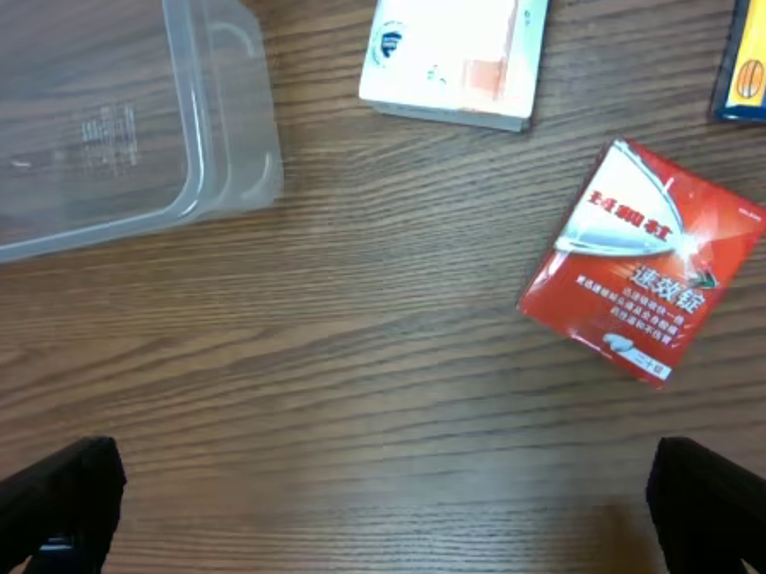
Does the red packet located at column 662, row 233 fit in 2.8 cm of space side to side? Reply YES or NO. NO
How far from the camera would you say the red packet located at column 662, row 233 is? Around 234 mm
